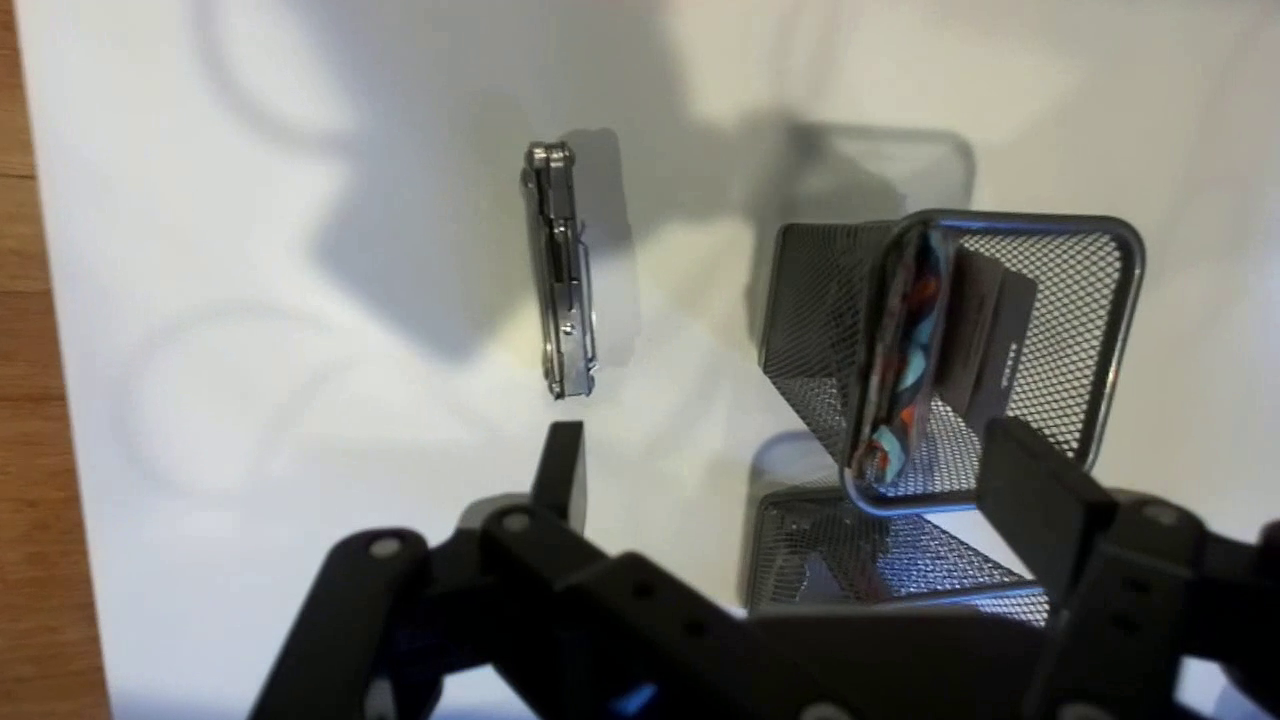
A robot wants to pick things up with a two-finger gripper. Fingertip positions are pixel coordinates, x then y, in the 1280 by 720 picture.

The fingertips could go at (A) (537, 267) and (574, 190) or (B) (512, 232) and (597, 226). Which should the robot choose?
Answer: B

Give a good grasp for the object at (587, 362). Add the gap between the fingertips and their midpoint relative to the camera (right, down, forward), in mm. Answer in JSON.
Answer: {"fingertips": [[509, 269], [607, 258]], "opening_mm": 39, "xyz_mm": [-34, -40, 291]}

